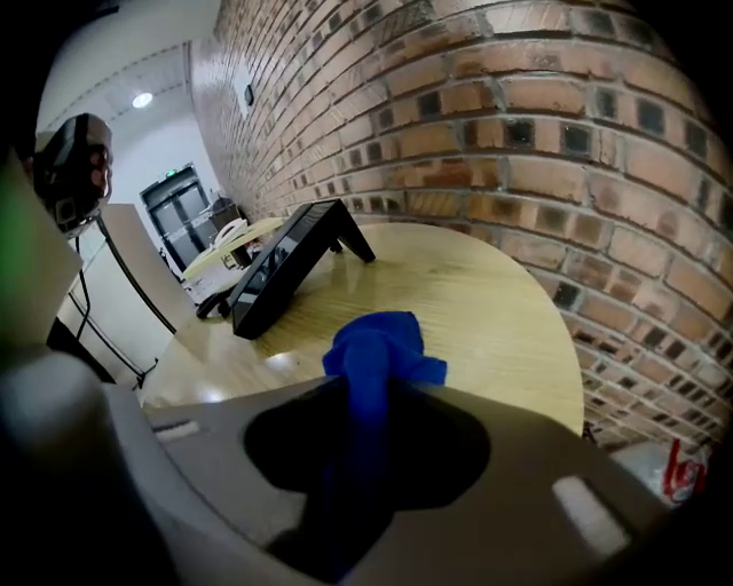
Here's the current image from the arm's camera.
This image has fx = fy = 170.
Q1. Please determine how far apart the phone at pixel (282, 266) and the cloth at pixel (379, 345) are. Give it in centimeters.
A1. 13.5 cm

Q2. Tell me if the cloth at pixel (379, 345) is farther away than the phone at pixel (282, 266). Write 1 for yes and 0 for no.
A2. 0

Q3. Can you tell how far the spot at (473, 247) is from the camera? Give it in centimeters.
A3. 23.6 cm

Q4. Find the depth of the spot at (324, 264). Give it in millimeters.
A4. 301 mm

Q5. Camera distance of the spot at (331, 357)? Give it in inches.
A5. 4.5 in

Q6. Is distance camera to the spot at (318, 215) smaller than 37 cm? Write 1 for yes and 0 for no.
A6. 1

